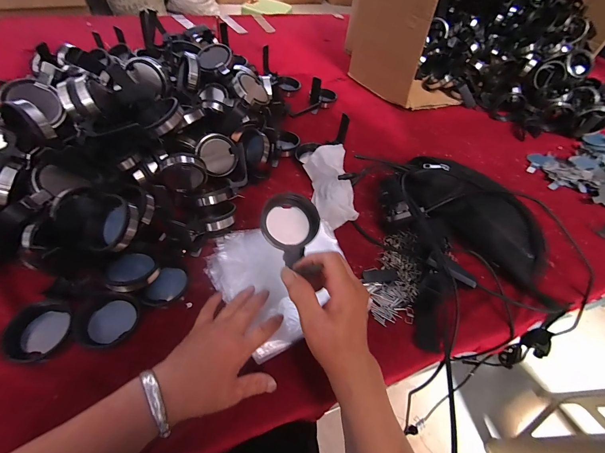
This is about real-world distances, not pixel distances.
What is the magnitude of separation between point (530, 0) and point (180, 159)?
1.063 metres

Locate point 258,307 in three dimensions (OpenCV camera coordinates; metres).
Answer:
(-0.055, 0.101, 0.367)

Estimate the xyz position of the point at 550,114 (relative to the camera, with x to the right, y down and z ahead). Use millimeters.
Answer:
(634, -286, 746)

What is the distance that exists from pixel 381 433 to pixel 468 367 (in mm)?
499

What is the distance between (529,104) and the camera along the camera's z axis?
764mm

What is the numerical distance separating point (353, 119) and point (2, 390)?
0.765 metres

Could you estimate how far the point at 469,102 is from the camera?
2.585 ft

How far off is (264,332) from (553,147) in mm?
803

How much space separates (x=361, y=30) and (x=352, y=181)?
467mm

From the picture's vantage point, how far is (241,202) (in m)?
0.515

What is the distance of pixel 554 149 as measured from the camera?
0.696 metres

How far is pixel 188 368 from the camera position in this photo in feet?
0.968

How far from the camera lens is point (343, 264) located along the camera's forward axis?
28.7 cm

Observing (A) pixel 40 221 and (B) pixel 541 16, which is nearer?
(A) pixel 40 221

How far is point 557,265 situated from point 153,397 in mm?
613

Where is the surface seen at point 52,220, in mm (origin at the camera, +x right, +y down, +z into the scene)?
(-318, -8, 371)

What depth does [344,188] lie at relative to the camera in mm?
506

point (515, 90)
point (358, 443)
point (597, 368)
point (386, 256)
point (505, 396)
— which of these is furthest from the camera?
point (597, 368)

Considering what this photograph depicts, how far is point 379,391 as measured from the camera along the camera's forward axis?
0.282 m

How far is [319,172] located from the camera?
0.549 meters

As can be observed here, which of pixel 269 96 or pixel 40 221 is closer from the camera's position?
pixel 40 221

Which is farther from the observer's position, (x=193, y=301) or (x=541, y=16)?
(x=541, y=16)

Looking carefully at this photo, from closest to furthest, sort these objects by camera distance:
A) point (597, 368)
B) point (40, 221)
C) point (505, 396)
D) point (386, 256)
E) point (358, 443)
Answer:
point (358, 443)
point (40, 221)
point (386, 256)
point (505, 396)
point (597, 368)
